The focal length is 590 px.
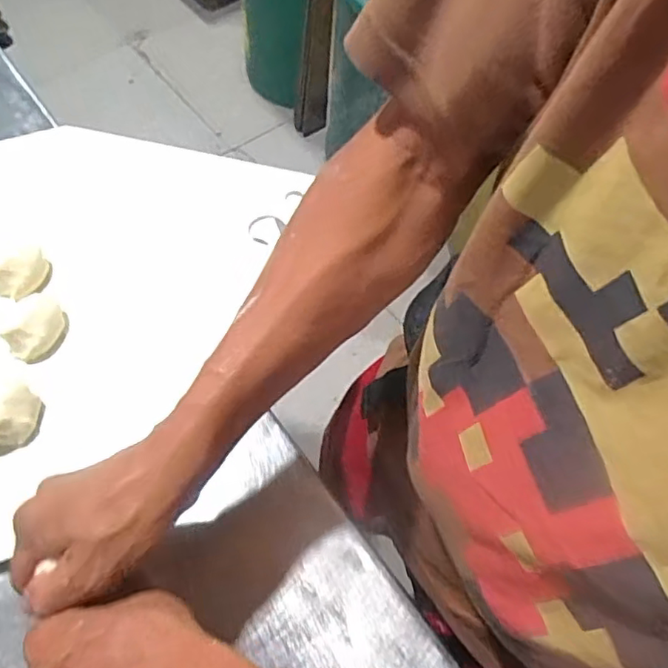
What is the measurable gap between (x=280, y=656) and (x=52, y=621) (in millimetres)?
159

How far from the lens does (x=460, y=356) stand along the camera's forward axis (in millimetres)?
312

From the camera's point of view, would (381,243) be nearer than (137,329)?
Yes

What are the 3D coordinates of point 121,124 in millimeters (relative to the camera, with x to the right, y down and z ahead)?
(-590, -578, 1593)

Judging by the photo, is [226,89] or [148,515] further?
[226,89]

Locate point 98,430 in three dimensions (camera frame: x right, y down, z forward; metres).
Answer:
(-0.186, 0.076, 0.444)

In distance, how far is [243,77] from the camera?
5.815 feet

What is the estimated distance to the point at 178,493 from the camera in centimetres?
30.4

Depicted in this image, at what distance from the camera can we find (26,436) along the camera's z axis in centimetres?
40.7

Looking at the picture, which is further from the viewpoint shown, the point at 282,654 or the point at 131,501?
the point at 282,654

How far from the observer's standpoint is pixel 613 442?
0.806 feet

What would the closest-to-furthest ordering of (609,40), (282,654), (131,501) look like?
(609,40)
(131,501)
(282,654)

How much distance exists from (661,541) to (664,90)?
153mm

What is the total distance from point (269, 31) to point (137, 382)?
3.833ft

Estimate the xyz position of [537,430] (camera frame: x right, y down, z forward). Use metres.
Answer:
(0.090, 0.044, 0.279)

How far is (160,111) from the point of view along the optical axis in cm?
165.2

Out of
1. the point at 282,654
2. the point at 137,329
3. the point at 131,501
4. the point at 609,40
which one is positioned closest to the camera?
the point at 609,40

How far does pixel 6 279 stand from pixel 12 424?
0.428 ft

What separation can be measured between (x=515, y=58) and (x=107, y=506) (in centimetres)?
27.7

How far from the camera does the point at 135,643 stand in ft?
0.912

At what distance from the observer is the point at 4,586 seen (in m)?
0.377

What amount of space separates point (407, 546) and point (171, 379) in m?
0.241

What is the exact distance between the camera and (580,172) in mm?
231
